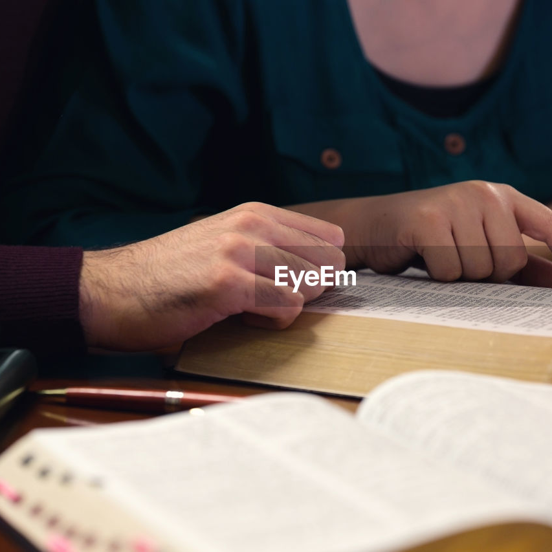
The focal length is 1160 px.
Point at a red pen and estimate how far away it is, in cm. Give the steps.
Pixel: (135, 398)
Opposite edges: (37, 392), (241, 398)
Apparent size = √((241 − 37)² + (398 − 392)²) = 204 px
Actual size ≈ 11.5 cm
Depth = focal length × actual size / apparent size = 1160 × 11.5 / 204 = 65.4 cm
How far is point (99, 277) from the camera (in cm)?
74.4
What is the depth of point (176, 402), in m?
0.645
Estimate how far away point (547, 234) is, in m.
0.810
